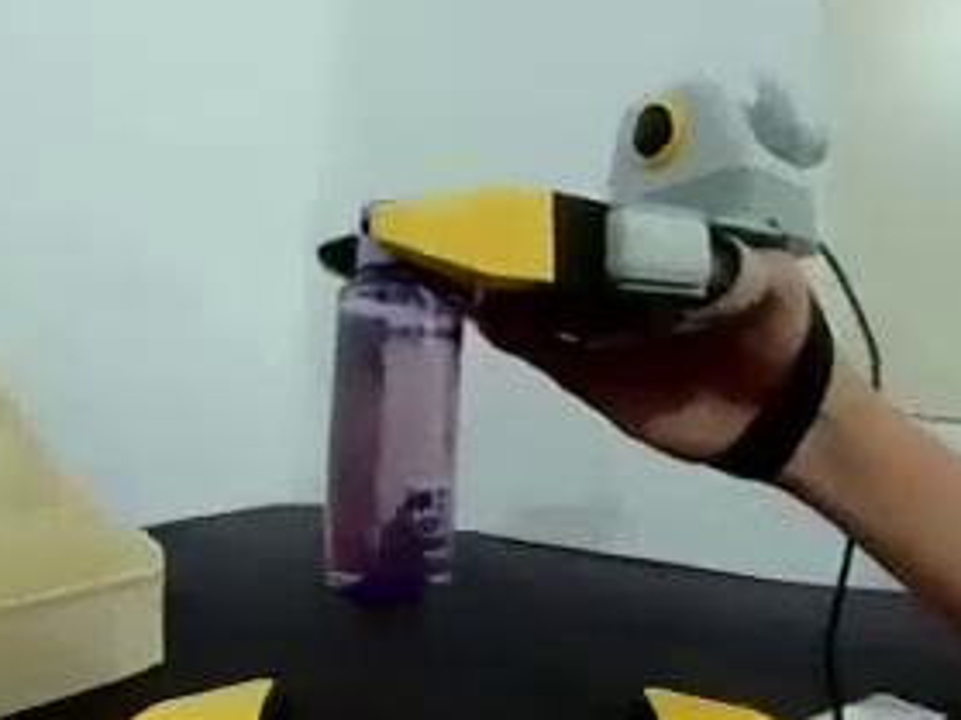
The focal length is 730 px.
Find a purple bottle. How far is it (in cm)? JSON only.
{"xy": [397, 356], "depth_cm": 18.8}
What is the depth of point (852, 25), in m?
0.511
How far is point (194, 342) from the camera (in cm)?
62.8
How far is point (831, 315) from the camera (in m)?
0.533
